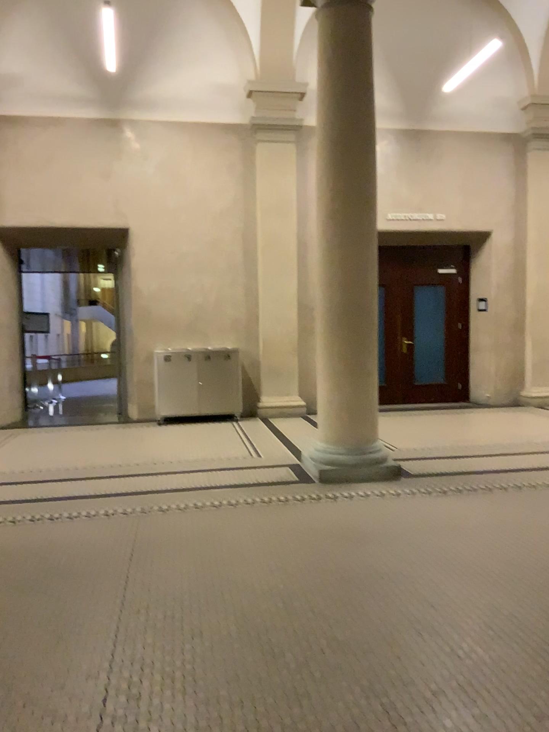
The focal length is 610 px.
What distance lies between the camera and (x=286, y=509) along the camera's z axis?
437cm

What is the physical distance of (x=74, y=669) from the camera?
2.33m

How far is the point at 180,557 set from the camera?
344 cm

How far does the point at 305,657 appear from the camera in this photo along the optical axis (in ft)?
7.86

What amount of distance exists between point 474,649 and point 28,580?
7.23 feet

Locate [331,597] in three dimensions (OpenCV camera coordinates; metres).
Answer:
(0.28, 1.14, 2.91)

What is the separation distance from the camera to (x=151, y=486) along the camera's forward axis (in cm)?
498

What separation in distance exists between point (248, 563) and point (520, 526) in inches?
71.8

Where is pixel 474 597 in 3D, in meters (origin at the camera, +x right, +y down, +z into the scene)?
(0.96, 1.14, 2.91)

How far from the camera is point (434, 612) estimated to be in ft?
9.04

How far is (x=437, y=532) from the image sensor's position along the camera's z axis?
383 cm

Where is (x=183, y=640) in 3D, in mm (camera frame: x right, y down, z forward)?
(-375, 1174, 2533)

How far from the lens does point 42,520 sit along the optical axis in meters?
4.20

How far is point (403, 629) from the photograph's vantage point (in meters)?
2.60

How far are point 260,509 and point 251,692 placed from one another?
2210 millimetres
